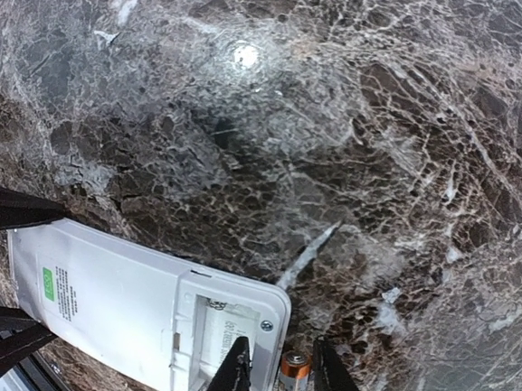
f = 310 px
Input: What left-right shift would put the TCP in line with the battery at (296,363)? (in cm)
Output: 0.5 cm right
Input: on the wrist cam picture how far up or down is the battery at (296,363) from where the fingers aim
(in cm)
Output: 1.0 cm down
